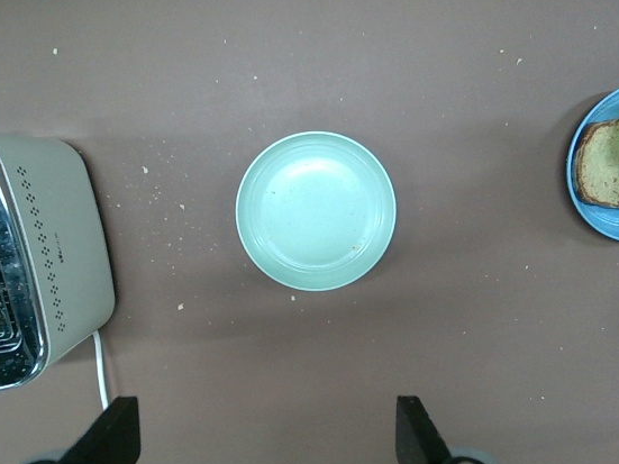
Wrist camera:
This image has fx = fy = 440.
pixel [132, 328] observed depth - 0.580 m
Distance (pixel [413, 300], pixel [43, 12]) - 0.589 m
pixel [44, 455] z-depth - 0.604 m
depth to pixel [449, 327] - 0.591 m
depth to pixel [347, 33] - 0.534 m
